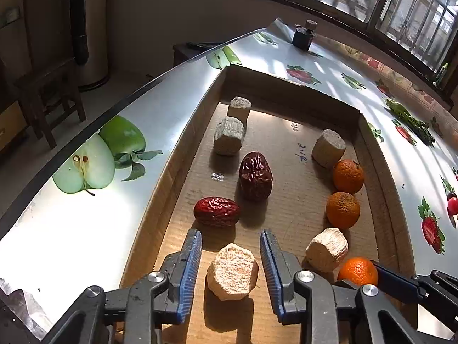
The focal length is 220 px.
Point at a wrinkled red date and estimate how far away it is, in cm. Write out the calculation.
Pixel: (215, 211)
Opposite edges: (193, 211), (239, 211)
Span in the image = 239 - 193 = 46 px
Actual span ≈ 3.1 cm
Distance from the camera = focal length * actual span / span in the image = 220 * 3.1 / 46 = 14.8 cm
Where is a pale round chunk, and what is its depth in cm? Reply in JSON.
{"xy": [232, 272], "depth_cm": 11.4}
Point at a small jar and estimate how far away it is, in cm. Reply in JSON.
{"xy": [303, 35], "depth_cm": 50.3}
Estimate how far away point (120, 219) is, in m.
0.140
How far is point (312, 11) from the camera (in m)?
0.897
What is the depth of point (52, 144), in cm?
100.1
